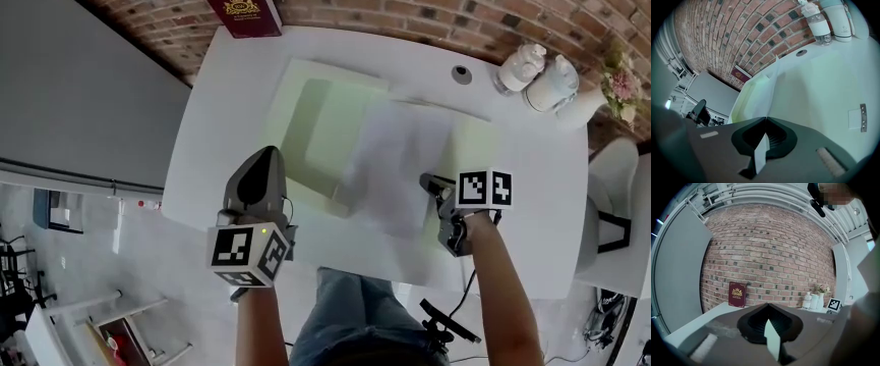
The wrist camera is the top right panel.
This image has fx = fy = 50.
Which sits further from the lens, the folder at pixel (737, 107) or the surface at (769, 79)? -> folder at pixel (737, 107)
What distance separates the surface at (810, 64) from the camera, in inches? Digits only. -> 5.6
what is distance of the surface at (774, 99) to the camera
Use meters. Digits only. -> 0.194
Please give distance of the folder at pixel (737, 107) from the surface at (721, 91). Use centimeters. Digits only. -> 65.8
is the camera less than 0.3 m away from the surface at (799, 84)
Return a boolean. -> True
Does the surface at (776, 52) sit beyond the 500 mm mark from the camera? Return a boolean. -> False
